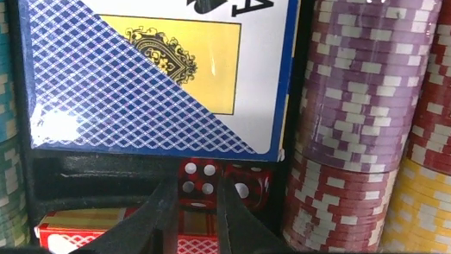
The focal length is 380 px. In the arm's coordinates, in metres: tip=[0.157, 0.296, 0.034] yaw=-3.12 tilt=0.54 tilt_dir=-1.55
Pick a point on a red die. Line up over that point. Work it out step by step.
Red die: at (200, 170)
Going straight down, the gripper lands at: (199, 185)
Error right in the image ≈ 0.000 m
Error up in the image ≈ 0.006 m
Image right, in the arm's axes = (cos(yaw), sin(yaw)) = (cos(-3.12), sin(-3.12)) = (-1.000, -0.022)
Image up, in the arm's axes = (-sin(yaw), cos(yaw)) = (0.022, -1.000)
Move = error right × image right + error up × image up = 0.000 × (-1.000, -0.022) + 0.006 × (0.022, -1.000) = (0.000, -0.006) m
Goal = tip + move = (0.157, 0.296) + (0.000, -0.006) = (0.157, 0.290) m
Length of the move = √(0.000² + (-0.006)²) = 0.006 m
Lined up to begin with (within 0.02 m)? 0.006 < 0.02, so yes
